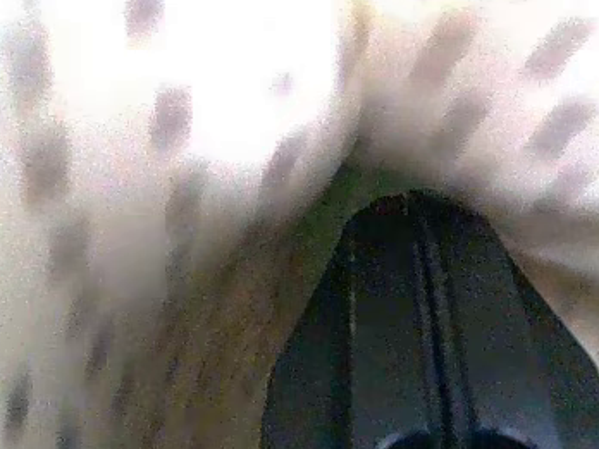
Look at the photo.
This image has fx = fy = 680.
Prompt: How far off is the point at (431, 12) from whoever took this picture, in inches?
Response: The point at (431, 12) sits about 2.5 inches away.

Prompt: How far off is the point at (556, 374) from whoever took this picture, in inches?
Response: The point at (556, 374) sits about 2.5 inches away.

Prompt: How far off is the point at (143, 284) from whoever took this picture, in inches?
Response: The point at (143, 284) sits about 2.7 inches away.

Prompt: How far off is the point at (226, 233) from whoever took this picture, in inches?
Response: The point at (226, 233) sits about 2.9 inches away.

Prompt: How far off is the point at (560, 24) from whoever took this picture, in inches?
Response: The point at (560, 24) sits about 2.3 inches away.

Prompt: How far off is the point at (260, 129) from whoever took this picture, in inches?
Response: The point at (260, 129) sits about 2.6 inches away.

